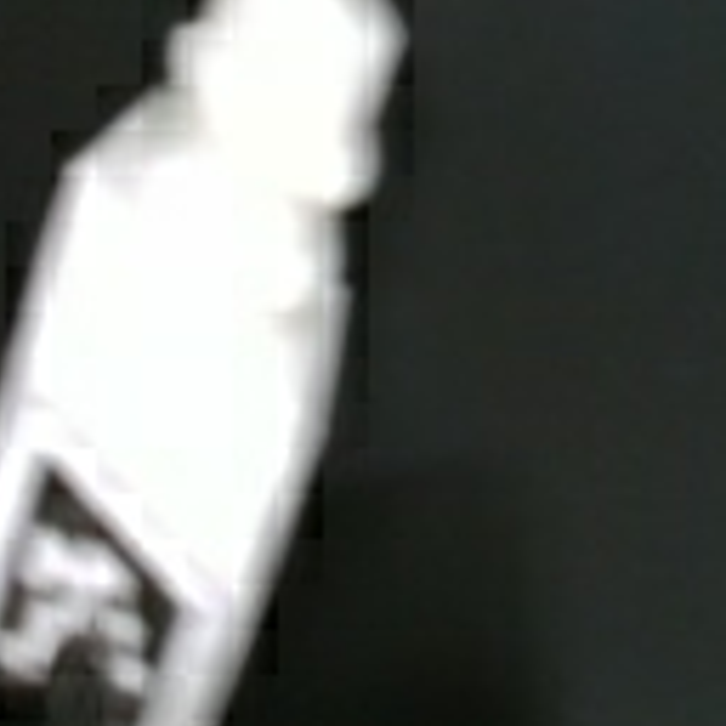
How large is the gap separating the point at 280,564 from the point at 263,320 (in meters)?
0.044

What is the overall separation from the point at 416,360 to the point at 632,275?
0.033 m

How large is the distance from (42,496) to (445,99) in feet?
0.200

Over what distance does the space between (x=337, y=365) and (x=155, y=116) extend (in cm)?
4.3

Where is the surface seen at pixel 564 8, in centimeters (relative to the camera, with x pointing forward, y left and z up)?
(12.4, -2.8, 2.8)

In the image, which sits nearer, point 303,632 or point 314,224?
point 314,224

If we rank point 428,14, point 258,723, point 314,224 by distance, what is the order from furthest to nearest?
point 258,723 > point 428,14 > point 314,224

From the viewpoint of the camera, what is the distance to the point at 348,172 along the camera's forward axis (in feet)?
0.329

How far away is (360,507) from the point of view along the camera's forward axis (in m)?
0.141

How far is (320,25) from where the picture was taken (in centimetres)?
9.7

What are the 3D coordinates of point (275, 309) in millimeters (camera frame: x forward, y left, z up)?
(104, 10, 4)

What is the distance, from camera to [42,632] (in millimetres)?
115

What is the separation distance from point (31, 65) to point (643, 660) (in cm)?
10.6

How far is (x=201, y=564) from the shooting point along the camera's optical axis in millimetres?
111

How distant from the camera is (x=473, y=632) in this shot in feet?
0.467

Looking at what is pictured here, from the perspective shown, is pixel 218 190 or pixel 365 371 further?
pixel 365 371

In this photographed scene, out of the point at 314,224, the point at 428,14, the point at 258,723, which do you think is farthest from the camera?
the point at 258,723

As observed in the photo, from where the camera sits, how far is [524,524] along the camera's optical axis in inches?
5.44

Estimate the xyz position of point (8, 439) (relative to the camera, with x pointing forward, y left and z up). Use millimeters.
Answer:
(111, 42, -5)

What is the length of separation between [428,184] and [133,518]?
49 millimetres

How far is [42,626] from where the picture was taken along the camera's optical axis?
11.5 centimetres

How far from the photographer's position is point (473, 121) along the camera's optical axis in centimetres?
12.8

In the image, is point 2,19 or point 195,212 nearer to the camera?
point 195,212
